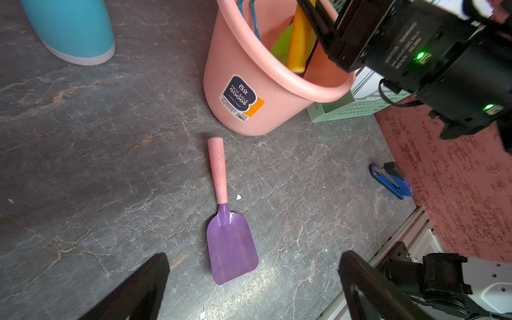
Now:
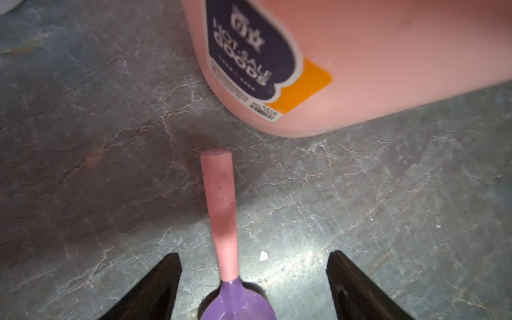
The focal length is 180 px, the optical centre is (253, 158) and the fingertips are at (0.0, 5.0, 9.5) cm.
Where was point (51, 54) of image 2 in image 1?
[123, 86]
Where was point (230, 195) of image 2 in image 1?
[223, 158]
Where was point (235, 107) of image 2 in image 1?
[226, 117]
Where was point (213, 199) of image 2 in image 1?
[215, 159]
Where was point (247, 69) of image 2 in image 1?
[240, 99]
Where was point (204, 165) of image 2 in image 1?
[210, 143]
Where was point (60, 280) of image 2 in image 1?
[126, 204]
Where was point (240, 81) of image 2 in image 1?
[235, 103]
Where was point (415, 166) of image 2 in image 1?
[310, 157]
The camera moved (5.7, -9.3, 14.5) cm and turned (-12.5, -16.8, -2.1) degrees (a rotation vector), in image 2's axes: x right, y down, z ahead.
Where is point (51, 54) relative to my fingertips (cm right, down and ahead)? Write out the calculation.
Match in image 1: (123, 86)
Lens distortion: small
Corrected for the turn = (123, 86) rotated by (12.5, 16.8, 2.1) degrees = (185, 47)
Parallax in x = 185 - 51 = 134 px
Pixels from centre = 185 - 253 = -68 px
Depth = (focal length × move right - pixels from centre × move ahead) / parallax = (180 × 5.7 - (-68) × 14.5) / 134 = (1026 - (-986)) / 134 = 2012 / 134 = 15.0 cm
Right of the camera ≈ -17.0 cm
Down from the camera ≈ -8.1 cm
From the fingertips = (right, down, depth) - fingertips = (-17.0, -8.1, 15.0) - (0.0, 5.0, 9.5) = (-17.0, -13.1, 5.5) cm
Is that point where the fingertips would close? no
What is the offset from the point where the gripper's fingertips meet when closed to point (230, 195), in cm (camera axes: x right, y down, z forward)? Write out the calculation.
Match in image 1: (223, 158)
Lens distortion: small
Corrected for the turn = (223, 158) rotated by (12.5, 16.8, 2.1) degrees = (277, 118)
Parallax in y = 118 - 195 = -77 px
Pixels from centre = 118 - 158 = -40 px
Depth = (focal length × move down - pixels from centre × move ahead) / parallax = (180 × (-9.3) - (-40) × 14.5) / (-77) = (-1674 - (-580)) / (-77) = -1094 / (-77) = 14.2 cm
Right of the camera ≈ -1.9 cm
Down from the camera ≈ 2.7 cm
From the fingertips = (right, down, depth) - fingertips = (-1.9, 2.7, 14.2) - (0.0, 5.0, 9.5) = (-1.9, -2.3, 4.7) cm
Is that point where the fingertips would close? no
